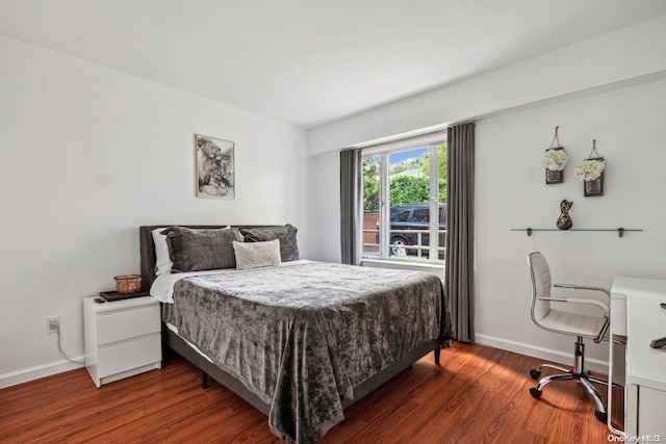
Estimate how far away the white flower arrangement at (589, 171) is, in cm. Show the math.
Edge pixels: (574, 170), (604, 170)
Physical span ~ 23.8 cm
Span in the image = 604 - 574 = 30 px
Focal length ~ 300 px
Distance from the camera = focal length * physical span / span in the image = 300 * 23.8 / 30 = 238.0 cm
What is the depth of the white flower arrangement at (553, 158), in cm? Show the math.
Edge pixels: (542, 159), (567, 159)
Physical span ~ 21.2 cm
Span in the image = 567 - 542 = 25 px
Distance from the camera = focal length * physical span / span in the image = 300 * 21.2 / 25 = 254.4 cm
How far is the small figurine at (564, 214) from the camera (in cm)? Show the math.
Edge pixels: (565, 198), (564, 230)
Physical span ~ 27.1 cm
Span in the image = sqrt((565 - 564)**2 + (230 - 198)**2) = 32 px
Distance from the camera = focal length * physical span / span in the image = 300 * 27.1 / 32 = 254.1 cm
